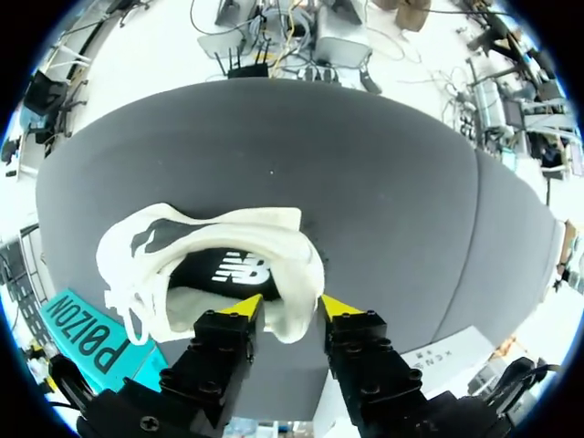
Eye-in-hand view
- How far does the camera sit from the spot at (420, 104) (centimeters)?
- 83.4 centimeters
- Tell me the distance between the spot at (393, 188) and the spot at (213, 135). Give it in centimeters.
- 20.8 centimeters
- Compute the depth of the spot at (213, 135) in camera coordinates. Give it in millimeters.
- 180 millimeters
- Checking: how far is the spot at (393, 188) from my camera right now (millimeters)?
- 195 millimeters
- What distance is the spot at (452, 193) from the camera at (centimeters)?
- 19.8 centimeters
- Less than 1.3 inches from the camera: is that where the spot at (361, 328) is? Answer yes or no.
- no
